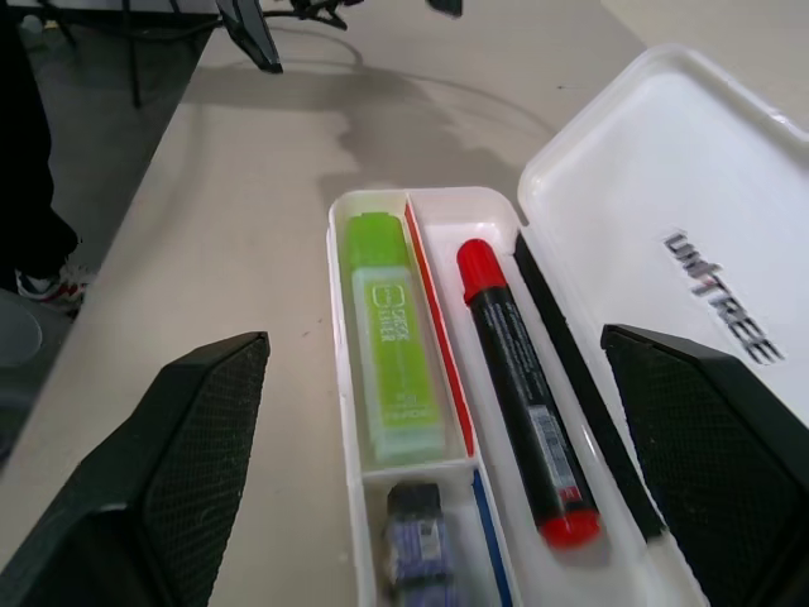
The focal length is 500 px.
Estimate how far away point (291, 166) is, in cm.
28.4
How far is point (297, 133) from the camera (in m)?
0.31
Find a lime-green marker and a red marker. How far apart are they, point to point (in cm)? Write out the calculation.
Lime-green marker: pixel (396, 335), depth ~ 19.2 cm
Red marker: pixel (518, 386), depth ~ 17.6 cm
Gap across the image ~ 4.7 cm
Depth gap = 19.2 - 17.6 = 1.6 cm
Total distance = sqrt(gap across the image**2 + depth gap**2) = sqrt(4.7**2 + 1.6**2) = 5.0 cm
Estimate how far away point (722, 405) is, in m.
0.07
